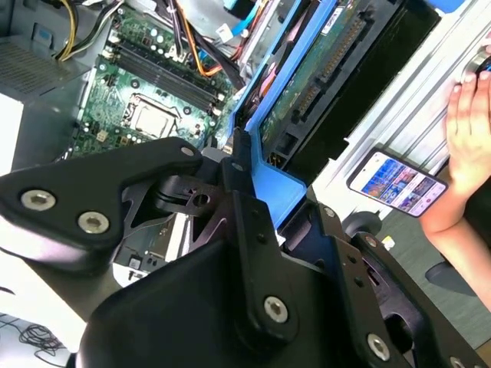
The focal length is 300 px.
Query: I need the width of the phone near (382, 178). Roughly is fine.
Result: 8 cm
